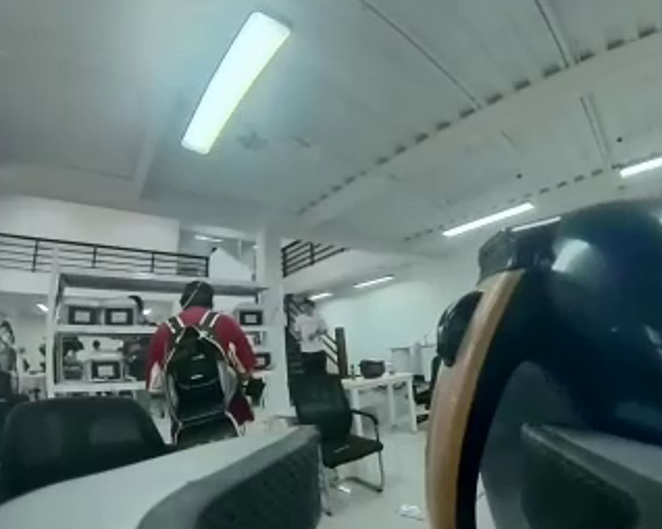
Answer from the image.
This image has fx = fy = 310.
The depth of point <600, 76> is 1.4 m.
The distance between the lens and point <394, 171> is 2.8 m.
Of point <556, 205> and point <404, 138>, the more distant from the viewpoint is point <556, 205>.
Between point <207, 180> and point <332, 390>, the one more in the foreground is point <332, 390>.
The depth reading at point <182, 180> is 3.1 m.
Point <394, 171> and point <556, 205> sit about 2.8 m from each other.
